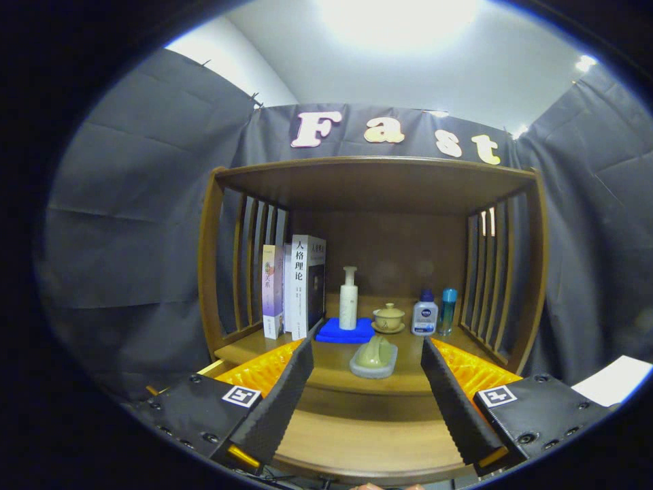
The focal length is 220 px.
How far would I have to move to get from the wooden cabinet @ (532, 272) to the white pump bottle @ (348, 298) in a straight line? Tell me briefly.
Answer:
As the crow flies, the wooden cabinet @ (532, 272) to the white pump bottle @ (348, 298) is 0.39 m.
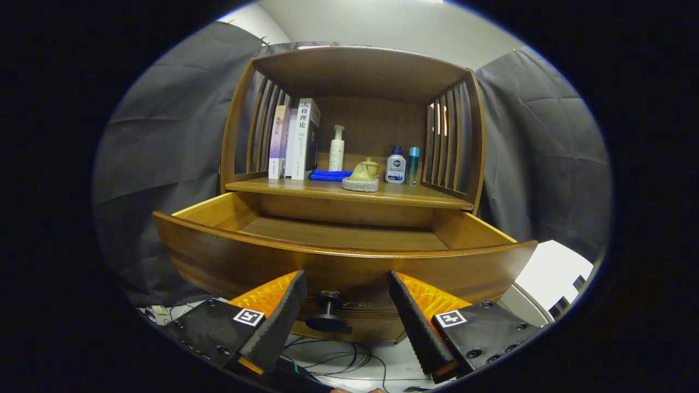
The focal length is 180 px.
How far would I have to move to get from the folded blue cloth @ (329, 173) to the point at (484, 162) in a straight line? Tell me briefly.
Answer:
As the crow flies, the folded blue cloth @ (329, 173) to the point at (484, 162) is 0.39 m.
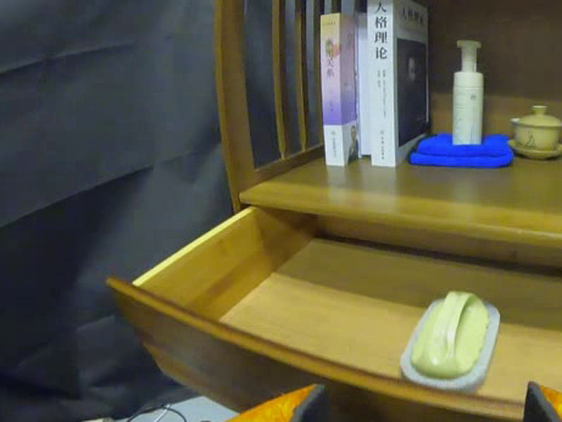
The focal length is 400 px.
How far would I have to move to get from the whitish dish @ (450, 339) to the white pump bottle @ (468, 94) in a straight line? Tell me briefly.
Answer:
As the crow flies, the whitish dish @ (450, 339) to the white pump bottle @ (468, 94) is 0.38 m.
